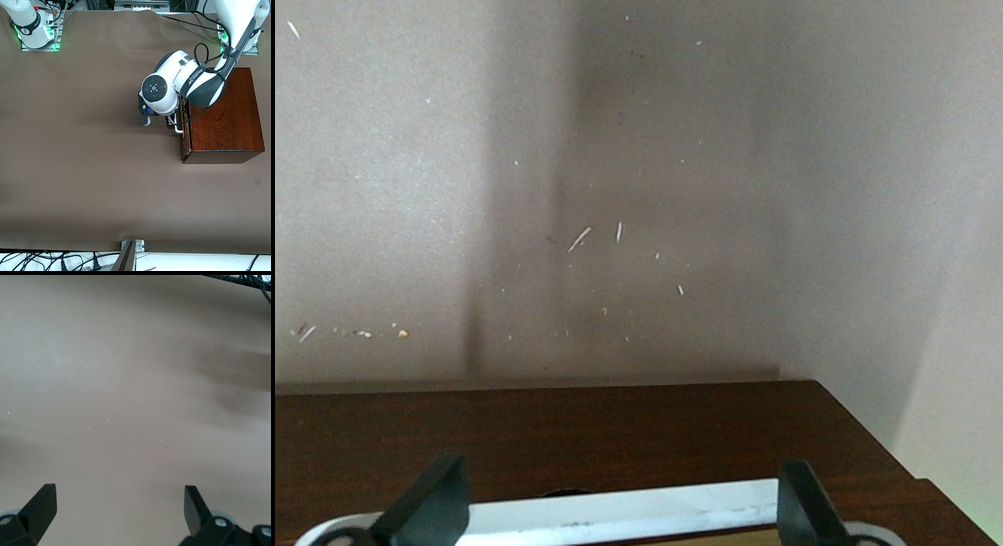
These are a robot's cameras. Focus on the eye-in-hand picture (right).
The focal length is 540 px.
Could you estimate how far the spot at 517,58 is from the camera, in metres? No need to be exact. 0.25 metres.
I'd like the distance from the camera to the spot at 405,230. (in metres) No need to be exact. 0.26 metres.
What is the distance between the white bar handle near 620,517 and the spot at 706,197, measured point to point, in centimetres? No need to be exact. 18 centimetres.
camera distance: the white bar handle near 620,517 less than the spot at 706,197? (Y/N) Y.
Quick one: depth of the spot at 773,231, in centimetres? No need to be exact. 31 centimetres.
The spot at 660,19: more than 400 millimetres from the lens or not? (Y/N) N.
